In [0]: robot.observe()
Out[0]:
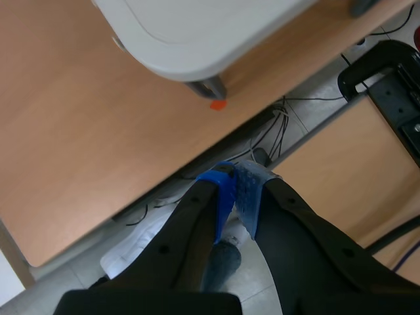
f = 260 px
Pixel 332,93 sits 108 cm from the camera.
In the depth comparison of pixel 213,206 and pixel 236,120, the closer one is pixel 213,206.
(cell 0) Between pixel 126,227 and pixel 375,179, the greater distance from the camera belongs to pixel 126,227.
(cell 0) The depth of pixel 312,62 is 39 cm.
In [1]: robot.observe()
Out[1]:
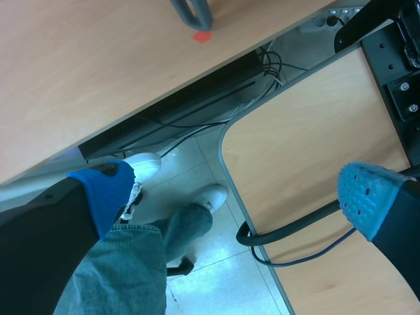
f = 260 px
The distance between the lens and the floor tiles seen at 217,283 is 132 cm.
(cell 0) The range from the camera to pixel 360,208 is 38 cm.
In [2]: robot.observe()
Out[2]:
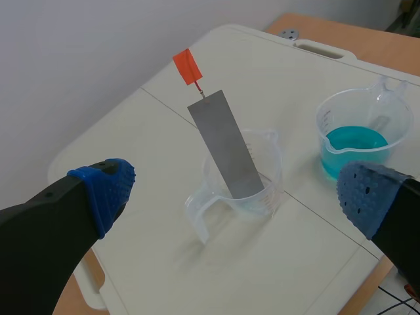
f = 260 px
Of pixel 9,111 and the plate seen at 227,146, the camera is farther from pixel 9,111.
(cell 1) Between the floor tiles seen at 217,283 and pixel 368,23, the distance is 127 cm.
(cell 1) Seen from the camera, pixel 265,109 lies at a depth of 37 cm.
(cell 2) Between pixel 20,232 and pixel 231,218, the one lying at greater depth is pixel 231,218.
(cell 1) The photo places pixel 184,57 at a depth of 40 cm.
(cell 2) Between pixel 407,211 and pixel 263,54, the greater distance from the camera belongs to pixel 263,54.
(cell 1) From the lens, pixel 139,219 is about 129 cm away.
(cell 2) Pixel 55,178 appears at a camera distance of 52 cm.
